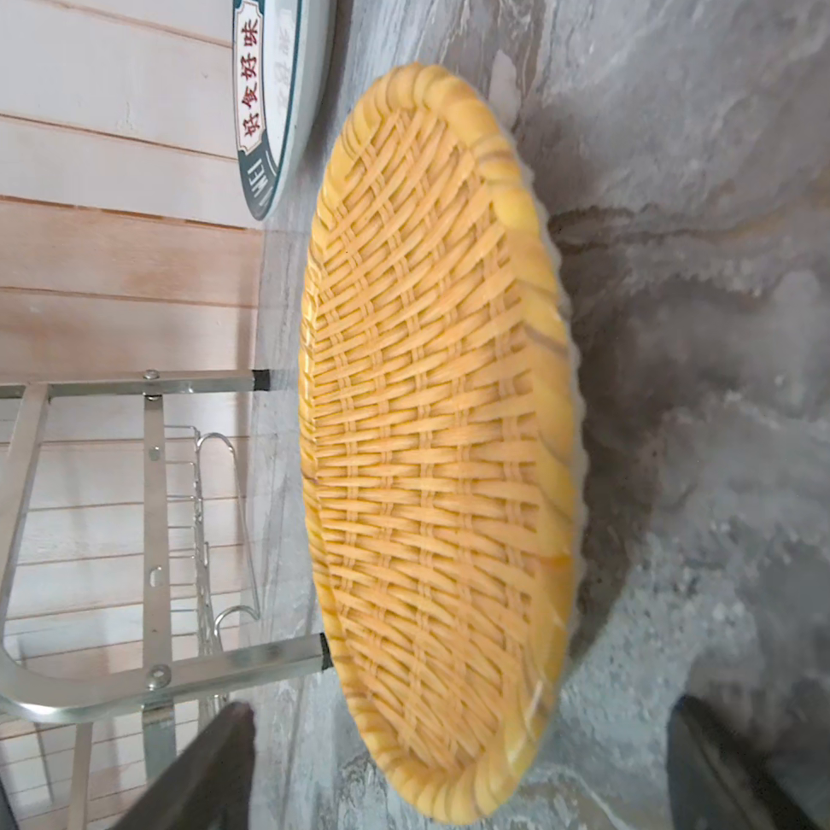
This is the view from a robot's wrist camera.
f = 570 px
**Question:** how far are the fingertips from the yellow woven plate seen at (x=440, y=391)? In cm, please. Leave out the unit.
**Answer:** 7.9

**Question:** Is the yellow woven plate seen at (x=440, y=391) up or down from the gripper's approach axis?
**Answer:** up

